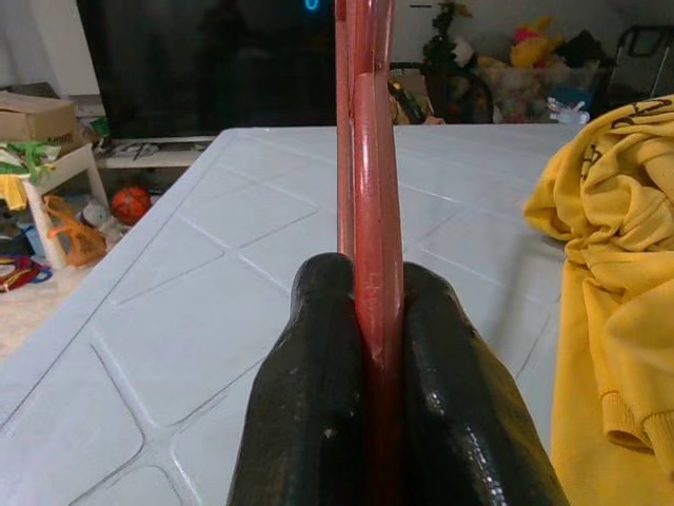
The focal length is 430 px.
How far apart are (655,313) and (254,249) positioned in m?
0.265

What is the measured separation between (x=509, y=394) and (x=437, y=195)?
1.355 ft

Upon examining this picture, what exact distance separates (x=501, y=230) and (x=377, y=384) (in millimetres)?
344

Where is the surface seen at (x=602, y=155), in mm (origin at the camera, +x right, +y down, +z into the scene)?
(172, -64, 282)

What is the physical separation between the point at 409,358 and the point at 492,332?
205 mm

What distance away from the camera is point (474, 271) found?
315mm

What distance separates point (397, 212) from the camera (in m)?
0.075

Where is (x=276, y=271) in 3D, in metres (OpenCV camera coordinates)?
(-0.048, 0.014, 0.318)

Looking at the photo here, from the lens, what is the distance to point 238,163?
573 mm

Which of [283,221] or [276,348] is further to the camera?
[283,221]

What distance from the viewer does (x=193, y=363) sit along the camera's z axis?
9.14 inches

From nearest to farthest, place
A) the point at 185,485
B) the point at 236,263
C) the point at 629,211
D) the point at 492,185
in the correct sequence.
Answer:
the point at 185,485, the point at 629,211, the point at 236,263, the point at 492,185

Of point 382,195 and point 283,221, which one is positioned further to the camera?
point 283,221

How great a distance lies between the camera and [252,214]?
416 millimetres

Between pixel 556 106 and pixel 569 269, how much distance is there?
1.216m

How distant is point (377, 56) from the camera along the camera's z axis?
0.301 ft

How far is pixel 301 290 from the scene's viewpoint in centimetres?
8.1

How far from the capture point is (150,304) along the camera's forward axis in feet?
0.924

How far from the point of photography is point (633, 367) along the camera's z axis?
0.182 m

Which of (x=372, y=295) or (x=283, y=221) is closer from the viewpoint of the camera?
(x=372, y=295)

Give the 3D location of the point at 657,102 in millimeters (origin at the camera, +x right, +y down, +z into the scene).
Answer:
(205, -97, 279)

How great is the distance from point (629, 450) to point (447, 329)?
15.6cm

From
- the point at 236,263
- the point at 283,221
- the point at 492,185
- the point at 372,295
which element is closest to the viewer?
the point at 372,295
